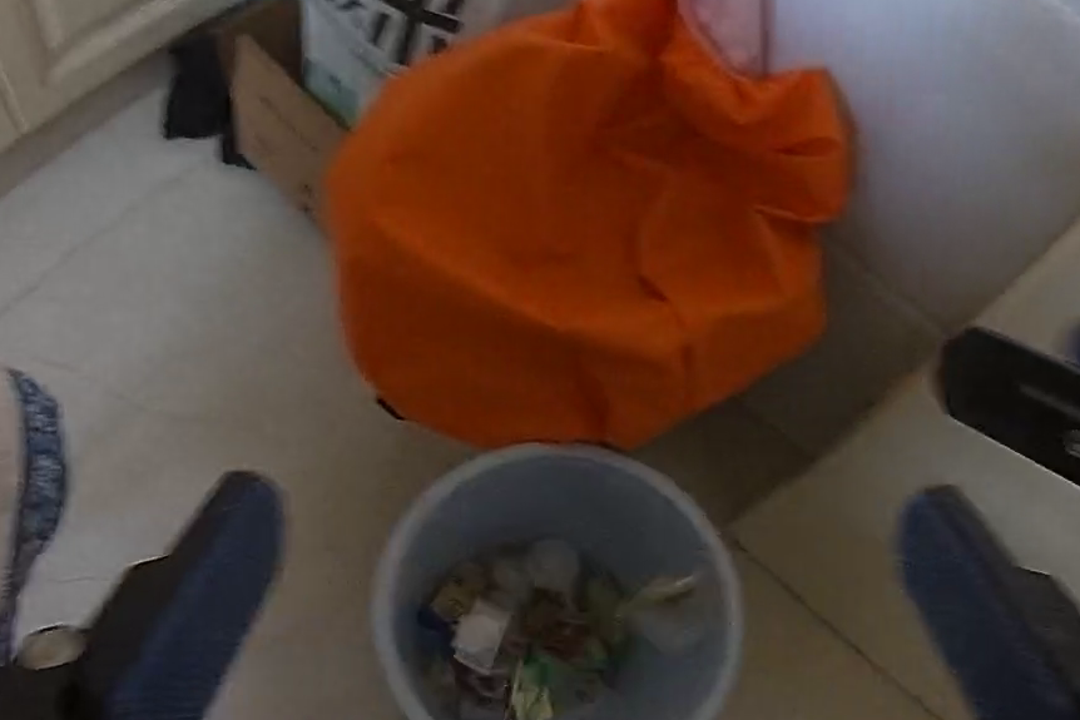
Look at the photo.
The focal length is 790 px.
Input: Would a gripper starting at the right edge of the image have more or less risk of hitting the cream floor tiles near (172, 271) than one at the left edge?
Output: Less.
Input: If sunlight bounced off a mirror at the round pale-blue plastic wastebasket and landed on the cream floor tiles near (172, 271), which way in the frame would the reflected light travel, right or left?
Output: Left.
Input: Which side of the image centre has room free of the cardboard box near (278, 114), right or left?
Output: Right.
